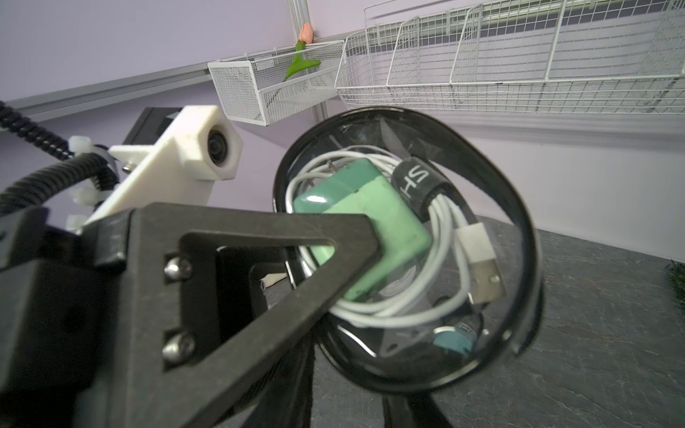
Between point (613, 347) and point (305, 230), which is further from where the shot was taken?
Farther: point (613, 347)
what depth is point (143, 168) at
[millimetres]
Close to 93mm.
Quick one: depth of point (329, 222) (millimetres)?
84mm from the camera.
